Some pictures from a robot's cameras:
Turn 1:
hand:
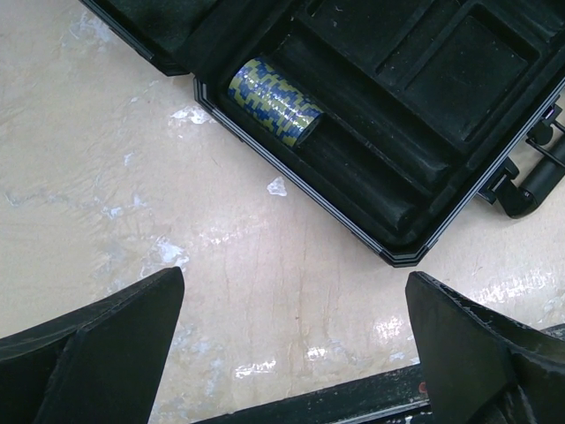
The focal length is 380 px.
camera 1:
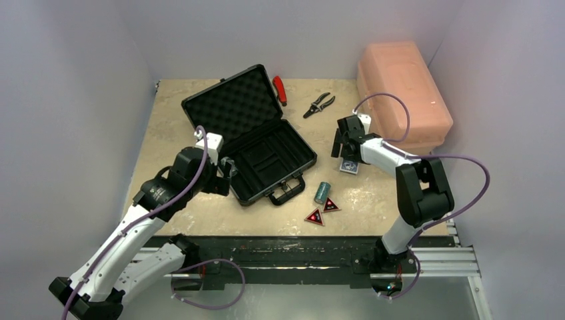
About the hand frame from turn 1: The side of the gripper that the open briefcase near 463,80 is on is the right.
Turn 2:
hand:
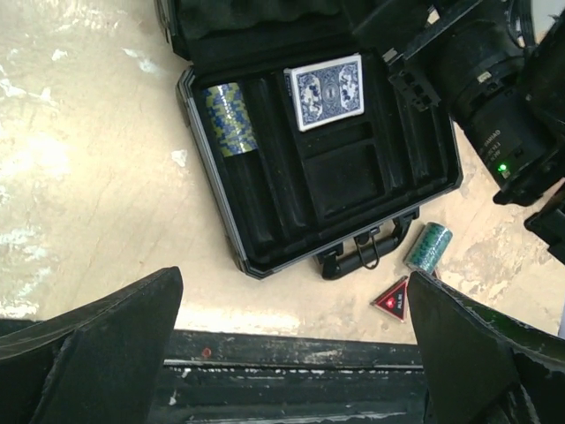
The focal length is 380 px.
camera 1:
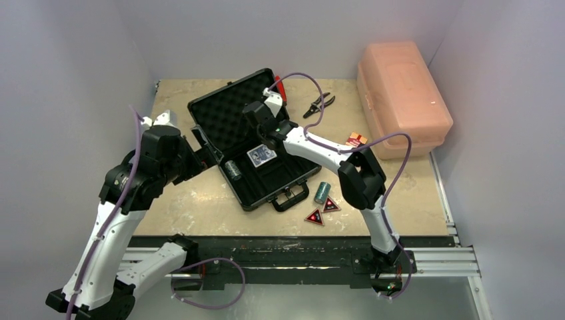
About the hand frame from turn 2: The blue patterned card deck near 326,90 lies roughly 32.3 cm from the fingertips.
